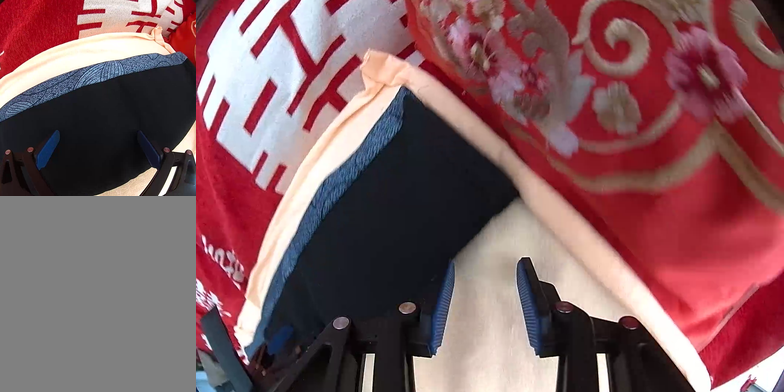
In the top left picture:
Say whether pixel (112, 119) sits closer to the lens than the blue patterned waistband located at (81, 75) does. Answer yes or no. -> Yes
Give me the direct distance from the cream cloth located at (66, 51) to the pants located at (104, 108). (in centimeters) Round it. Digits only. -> 14
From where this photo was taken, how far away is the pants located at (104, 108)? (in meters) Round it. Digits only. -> 0.11
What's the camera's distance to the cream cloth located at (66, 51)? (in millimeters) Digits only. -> 168
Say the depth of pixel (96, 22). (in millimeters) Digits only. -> 144
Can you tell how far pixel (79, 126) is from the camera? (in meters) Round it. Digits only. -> 0.11
